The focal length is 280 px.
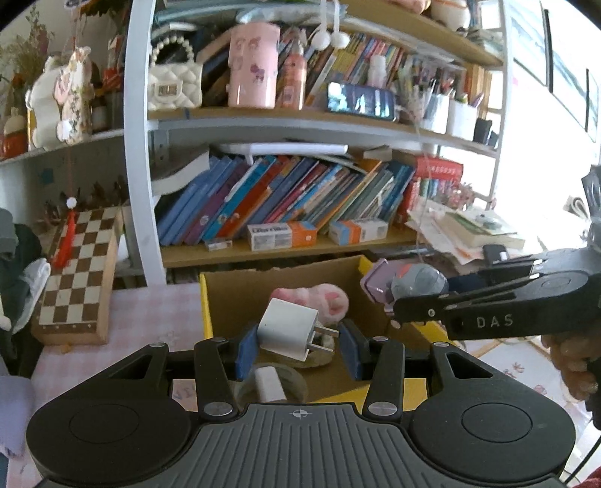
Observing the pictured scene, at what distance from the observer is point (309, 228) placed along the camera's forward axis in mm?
617

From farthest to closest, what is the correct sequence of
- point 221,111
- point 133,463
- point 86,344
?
1. point 221,111
2. point 86,344
3. point 133,463

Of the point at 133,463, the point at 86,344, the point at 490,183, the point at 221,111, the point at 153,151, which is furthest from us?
the point at 490,183

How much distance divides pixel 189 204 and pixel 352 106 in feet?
1.30

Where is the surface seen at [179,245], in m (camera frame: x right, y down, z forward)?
(-0.273, -0.030, 0.583)

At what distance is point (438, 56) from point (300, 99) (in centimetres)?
42.8

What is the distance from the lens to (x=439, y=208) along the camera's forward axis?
0.70 m

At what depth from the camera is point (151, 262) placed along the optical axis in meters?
0.49

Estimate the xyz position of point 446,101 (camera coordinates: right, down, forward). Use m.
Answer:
(0.346, -0.377, 0.529)

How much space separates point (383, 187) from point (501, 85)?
566mm

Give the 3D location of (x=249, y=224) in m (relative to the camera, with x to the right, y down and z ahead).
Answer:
(-0.116, -0.076, 0.610)

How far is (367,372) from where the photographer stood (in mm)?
95

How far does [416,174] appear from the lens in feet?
2.40

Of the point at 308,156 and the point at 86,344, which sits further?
the point at 308,156

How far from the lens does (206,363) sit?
3.20 inches

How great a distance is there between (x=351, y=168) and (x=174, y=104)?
429 millimetres

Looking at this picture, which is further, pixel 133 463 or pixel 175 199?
pixel 175 199

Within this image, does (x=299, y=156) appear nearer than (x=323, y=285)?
No

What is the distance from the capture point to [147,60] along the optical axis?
330 mm

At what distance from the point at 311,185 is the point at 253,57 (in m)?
0.32

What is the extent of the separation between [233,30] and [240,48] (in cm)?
5.4

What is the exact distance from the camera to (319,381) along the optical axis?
34.2 cm

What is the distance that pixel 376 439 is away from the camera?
0.160 feet
